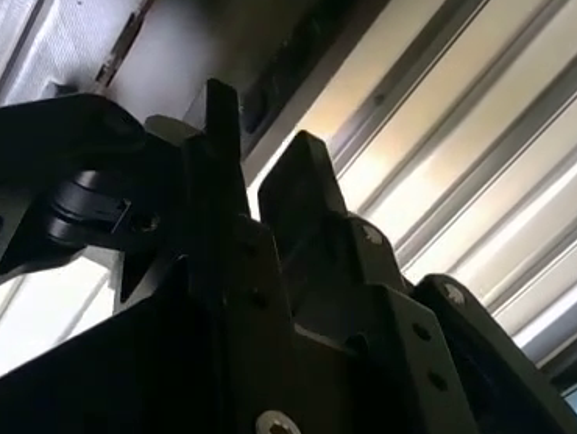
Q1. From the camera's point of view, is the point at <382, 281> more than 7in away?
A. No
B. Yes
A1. A.

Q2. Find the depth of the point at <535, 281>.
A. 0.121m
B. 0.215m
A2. B.

